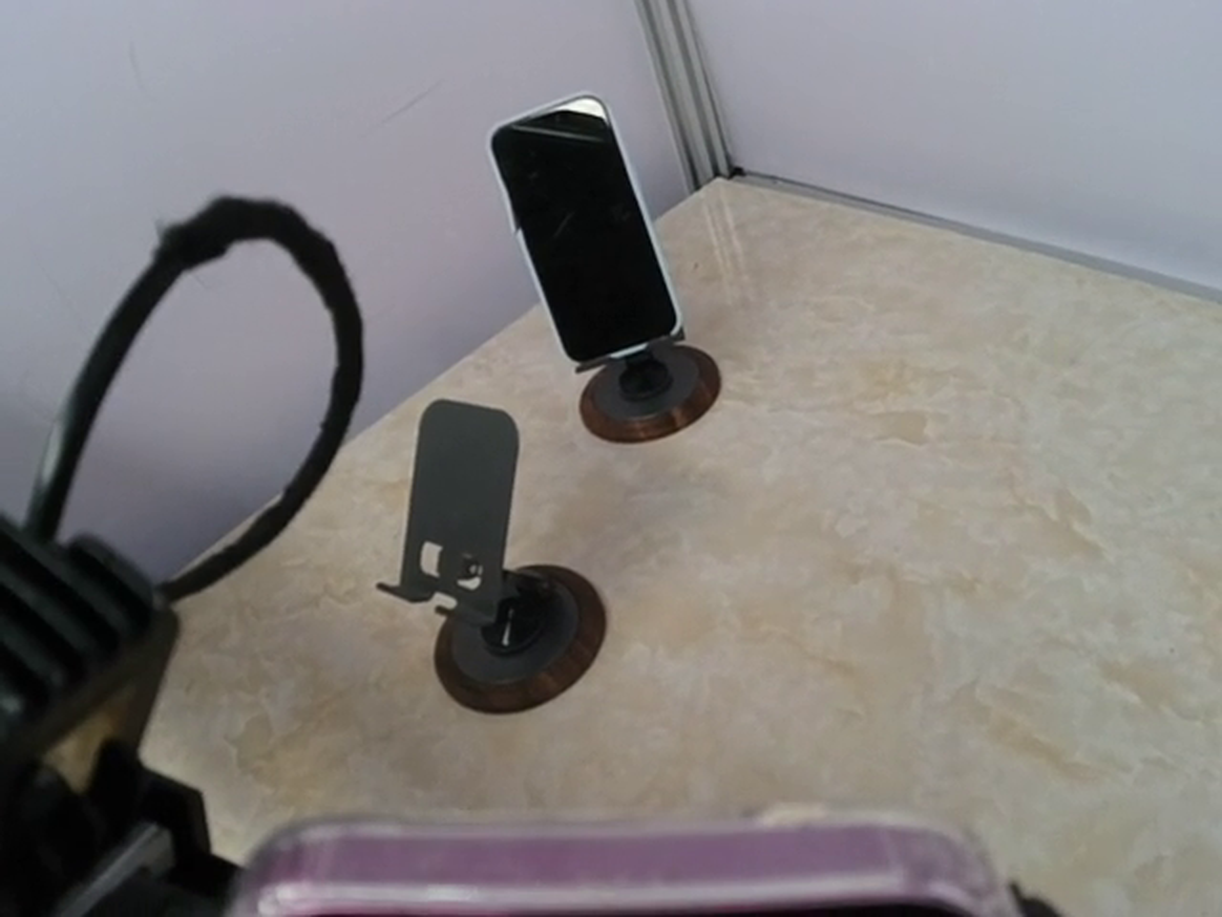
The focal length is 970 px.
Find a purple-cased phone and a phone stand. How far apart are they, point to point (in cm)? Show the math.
Purple-cased phone: pixel (867, 864), depth ≈ 7.6 cm
Phone stand: pixel (520, 639), depth ≈ 49.2 cm
Gap in the image plane ≈ 8.6 cm
Depth gap = 49.2 − 7.6 = 41.6 cm
Straight-line distance = √(gap in the image plane² + depth gap²) = √(8.6² + 41.6²) = 42.5 cm
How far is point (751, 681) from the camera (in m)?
0.45
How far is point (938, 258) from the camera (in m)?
0.65
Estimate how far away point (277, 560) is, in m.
0.62
